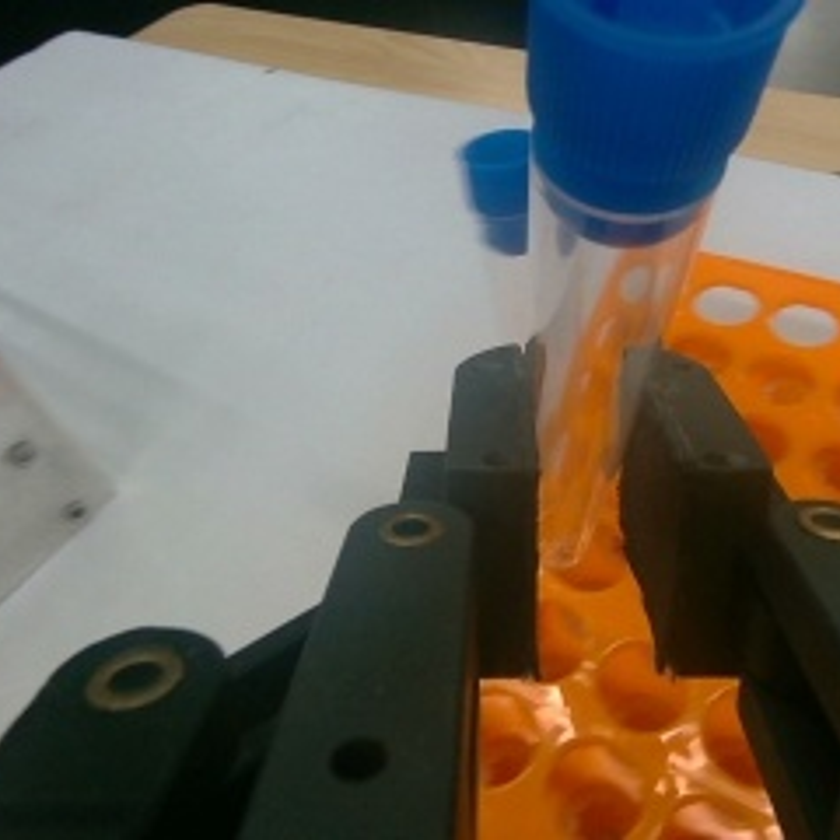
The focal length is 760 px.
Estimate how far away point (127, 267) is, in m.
0.349
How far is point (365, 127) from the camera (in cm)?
40.6
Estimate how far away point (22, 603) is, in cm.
24.0
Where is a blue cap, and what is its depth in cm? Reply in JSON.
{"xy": [649, 68], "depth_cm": 4.9}
